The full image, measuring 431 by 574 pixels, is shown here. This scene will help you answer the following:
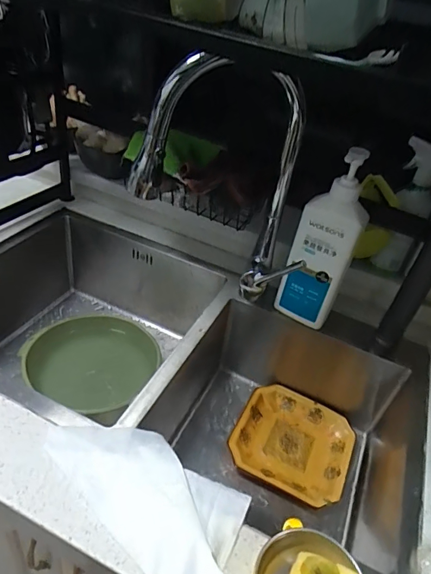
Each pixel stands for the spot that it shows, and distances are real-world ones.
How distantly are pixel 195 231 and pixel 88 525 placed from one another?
23.25 inches

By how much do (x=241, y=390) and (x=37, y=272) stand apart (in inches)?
18.91

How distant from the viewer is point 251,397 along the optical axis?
0.791 metres

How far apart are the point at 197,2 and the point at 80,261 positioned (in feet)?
1.896

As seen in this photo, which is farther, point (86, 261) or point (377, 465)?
point (86, 261)

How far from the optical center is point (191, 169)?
67.4cm

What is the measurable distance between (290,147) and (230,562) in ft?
1.673

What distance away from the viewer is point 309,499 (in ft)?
2.157

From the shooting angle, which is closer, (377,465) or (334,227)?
(334,227)

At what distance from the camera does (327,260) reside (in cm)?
65.4

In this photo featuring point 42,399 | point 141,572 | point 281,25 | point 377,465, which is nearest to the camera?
point 141,572

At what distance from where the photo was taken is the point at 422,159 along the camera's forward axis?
2.236 ft

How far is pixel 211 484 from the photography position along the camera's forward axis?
497mm

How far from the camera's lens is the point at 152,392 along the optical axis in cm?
58.4

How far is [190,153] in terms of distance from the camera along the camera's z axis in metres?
0.698

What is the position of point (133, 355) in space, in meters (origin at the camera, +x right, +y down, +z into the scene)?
(-0.156, 0.130, 0.823)

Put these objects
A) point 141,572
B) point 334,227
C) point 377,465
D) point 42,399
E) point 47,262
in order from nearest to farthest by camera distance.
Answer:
point 141,572 → point 42,399 → point 334,227 → point 377,465 → point 47,262

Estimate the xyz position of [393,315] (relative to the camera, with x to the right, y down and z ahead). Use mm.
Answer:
(283, 45, 686)

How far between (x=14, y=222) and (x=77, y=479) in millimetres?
541

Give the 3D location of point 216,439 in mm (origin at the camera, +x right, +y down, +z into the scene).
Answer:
(1, 261, 738)

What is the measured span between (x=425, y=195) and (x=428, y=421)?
0.346 m

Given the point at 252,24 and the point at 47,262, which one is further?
the point at 47,262

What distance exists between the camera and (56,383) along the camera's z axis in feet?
2.507
